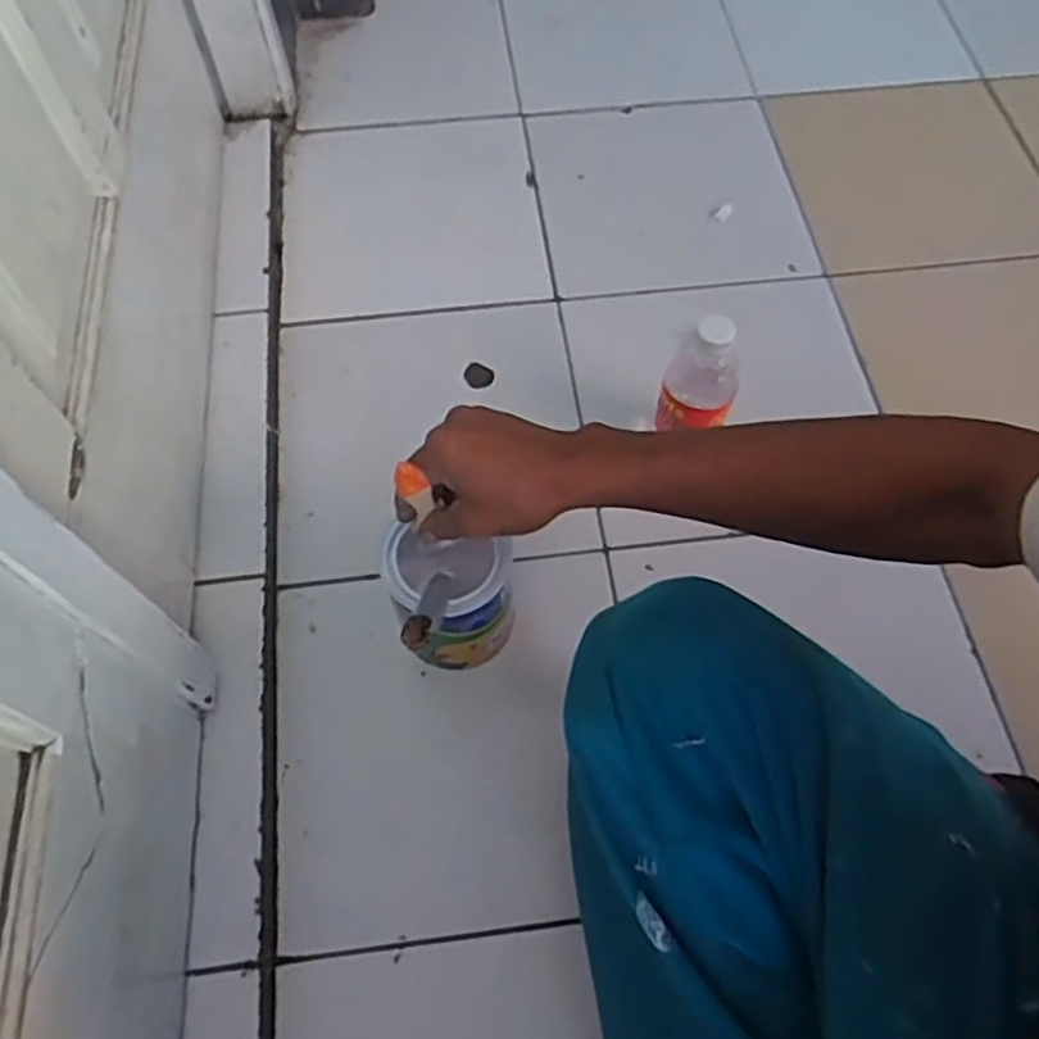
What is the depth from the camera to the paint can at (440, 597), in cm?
68.9
